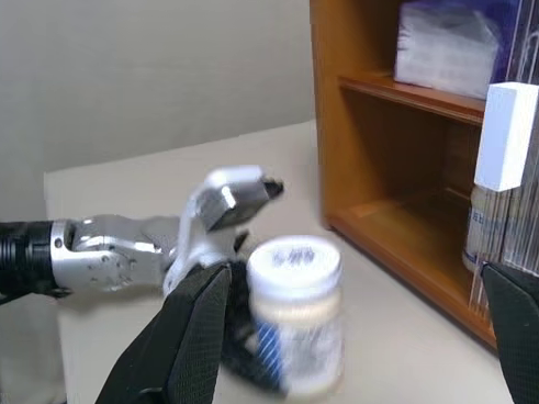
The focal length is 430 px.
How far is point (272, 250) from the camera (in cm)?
25.7
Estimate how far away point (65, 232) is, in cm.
32.0
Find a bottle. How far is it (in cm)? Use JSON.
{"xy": [294, 271], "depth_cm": 24.0}
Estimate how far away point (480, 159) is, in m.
0.244
